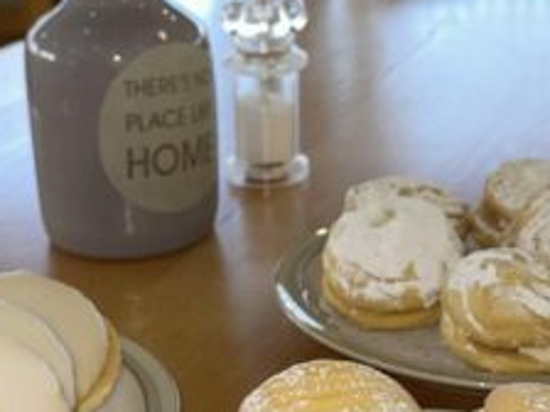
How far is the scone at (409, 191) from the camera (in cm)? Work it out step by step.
Edge pixels: (345, 193), (471, 225)
Physical span ~ 8.8 cm
Span in the image = sqrt((471 - 345)**2 + (225 - 193)**2) = 130 px
Focal length ~ 1170 px
Depth = focal length * physical span / span in the image = 1170 * 8.8 / 130 = 79.2 cm
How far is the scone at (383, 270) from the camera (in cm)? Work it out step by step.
Edge pixels: (321, 254), (462, 254)
Physical span ~ 8.6 cm
Span in the image = 462 - 321 = 141 px
Depth = focal length * physical span / span in the image = 1170 * 8.6 / 141 = 71.4 cm
